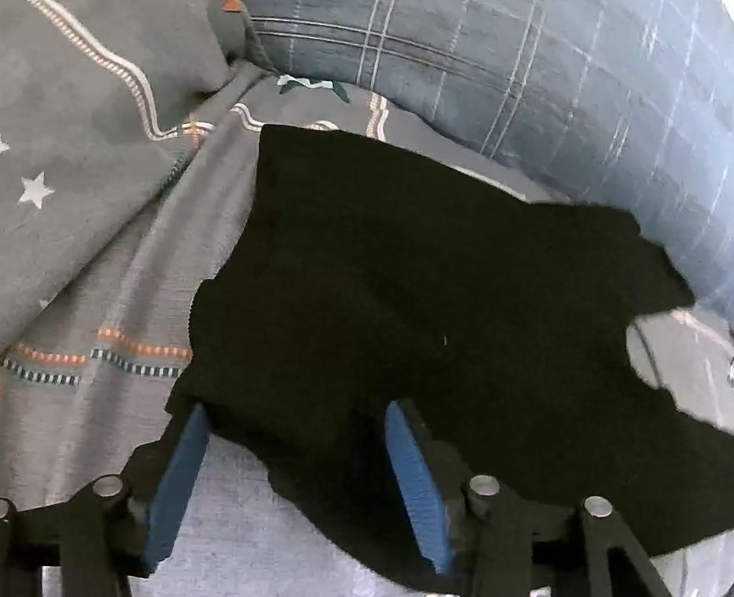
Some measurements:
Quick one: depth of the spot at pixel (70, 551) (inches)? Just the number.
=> 1.8
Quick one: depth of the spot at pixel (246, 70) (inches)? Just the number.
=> 12.8
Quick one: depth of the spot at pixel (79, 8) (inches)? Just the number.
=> 5.9
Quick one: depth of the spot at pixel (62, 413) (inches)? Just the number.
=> 4.4
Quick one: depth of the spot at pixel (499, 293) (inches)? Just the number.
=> 8.7
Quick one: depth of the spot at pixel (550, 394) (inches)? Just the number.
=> 7.6
